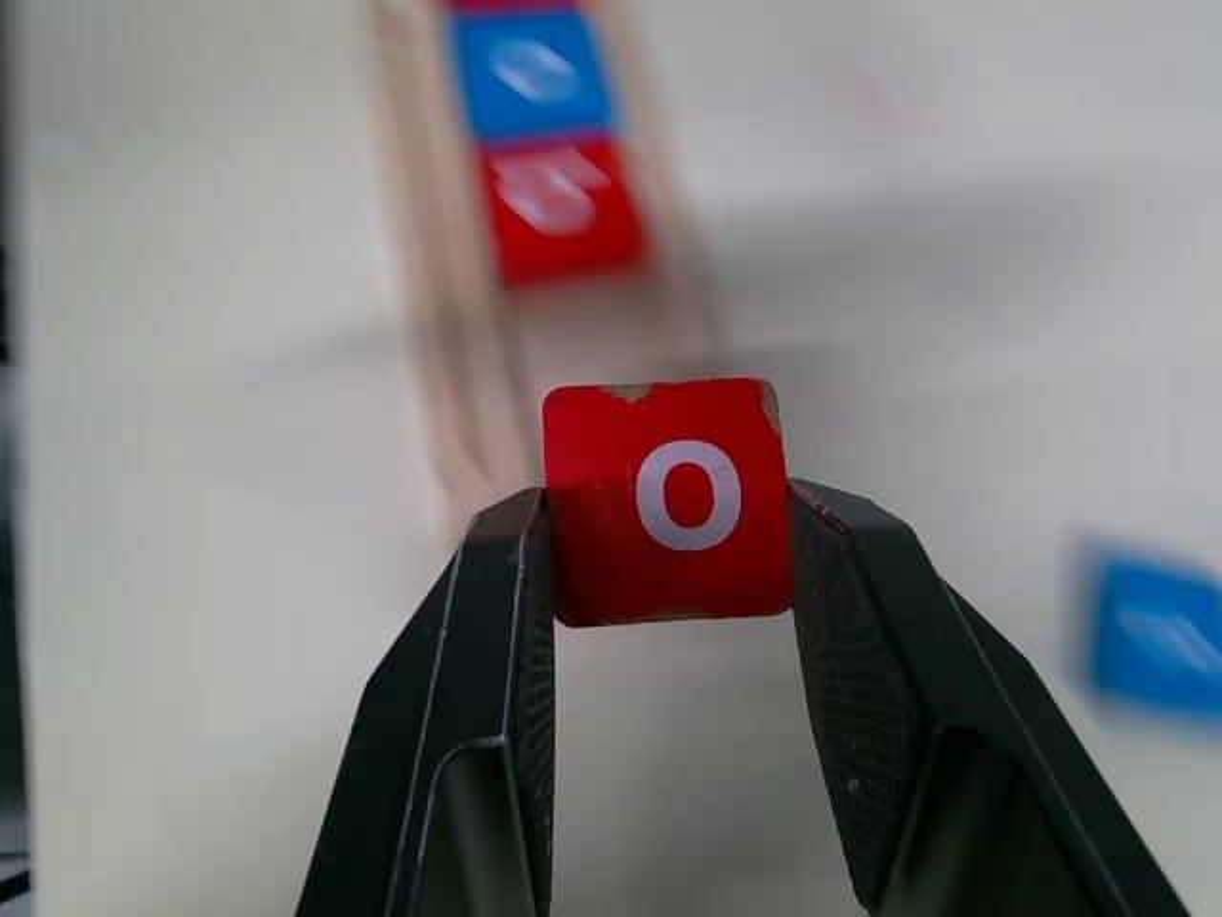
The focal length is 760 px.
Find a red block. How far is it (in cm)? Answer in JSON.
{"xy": [669, 488], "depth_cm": 9.6}
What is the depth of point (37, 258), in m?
0.149
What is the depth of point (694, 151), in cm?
17.1
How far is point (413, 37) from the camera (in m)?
0.164
